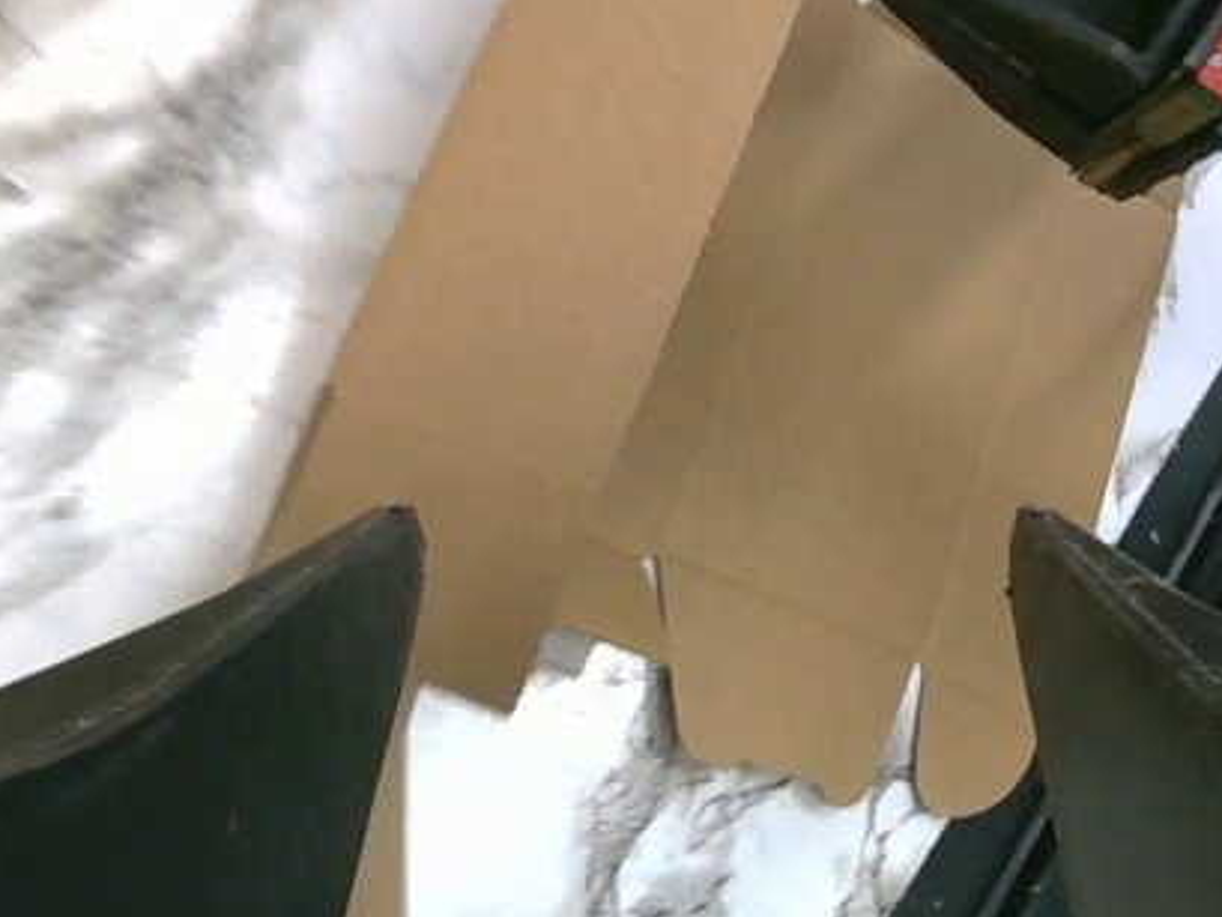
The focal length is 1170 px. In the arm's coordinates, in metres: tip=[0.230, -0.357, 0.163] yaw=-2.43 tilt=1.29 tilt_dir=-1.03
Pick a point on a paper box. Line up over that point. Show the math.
Paper box: at (736, 309)
Going straight down, the gripper lands at: (541, 615)
Gap right in the picture ≈ 0.078 m
Gap up in the picture ≈ 0.106 m
Picture right, in the arm's axes = (cos(yaw), sin(yaw)) = (cos(-2.43), sin(-2.43)) = (-0.757, -0.653)
Picture up, in the arm's axes = (-sin(yaw), cos(yaw)) = (0.653, -0.757)
Move = gap right × picture right + gap up × picture up = 0.078 × (-0.757, -0.653) + 0.106 × (0.653, -0.757) = (0.010, -0.131) m
Target = tip + move = (0.230, -0.357) + (0.010, -0.131) = (0.240, -0.488) m
Distance to move = √(0.010² + (-0.131)²) = 0.131 m
Already lined up (within 0.02 m)? 0.131 ≥ 0.02, so no
